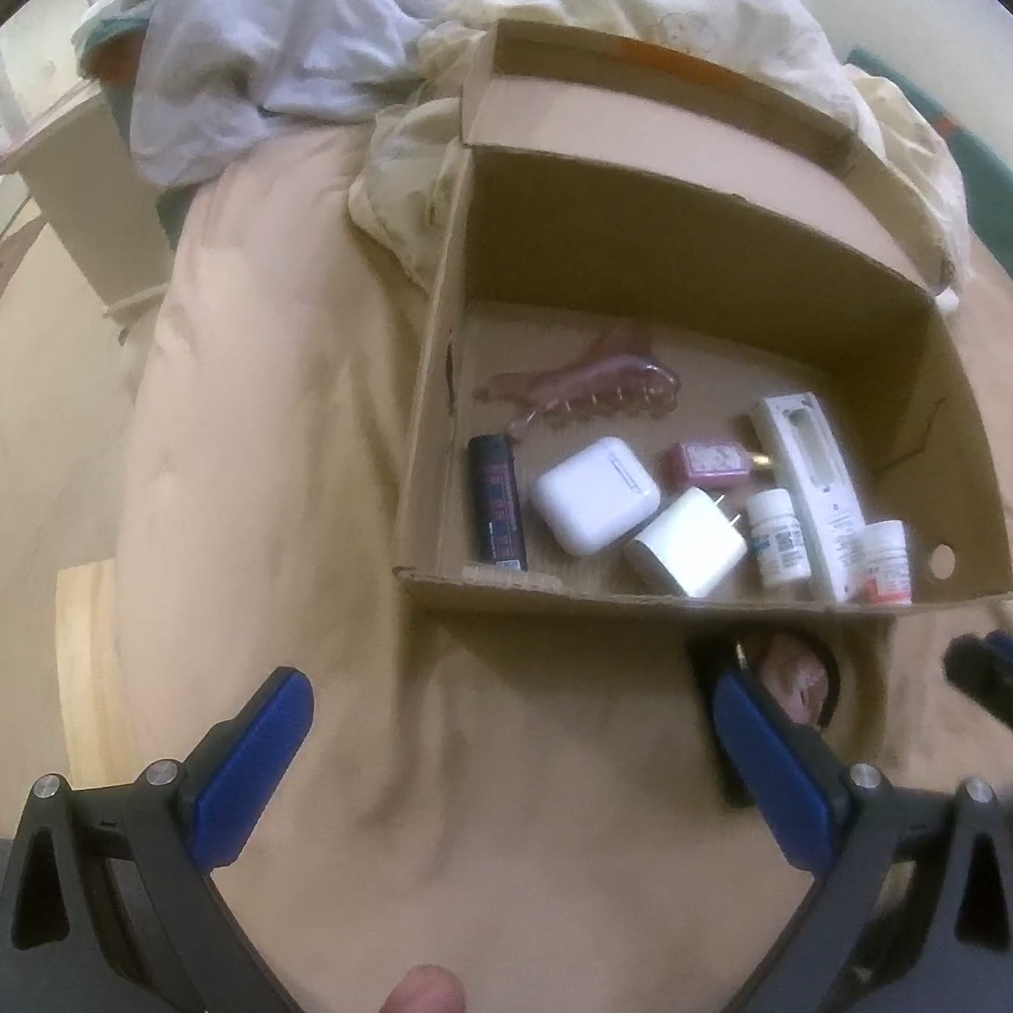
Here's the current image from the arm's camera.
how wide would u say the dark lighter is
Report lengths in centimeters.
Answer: My estimate is 2.2 cm.
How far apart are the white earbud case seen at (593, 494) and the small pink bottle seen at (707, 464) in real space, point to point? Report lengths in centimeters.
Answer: I get 6.7 cm.
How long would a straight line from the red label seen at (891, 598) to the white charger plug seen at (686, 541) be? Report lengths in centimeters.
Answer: ~12.3 cm
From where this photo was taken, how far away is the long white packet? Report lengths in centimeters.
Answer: Looks like 22.5 cm.
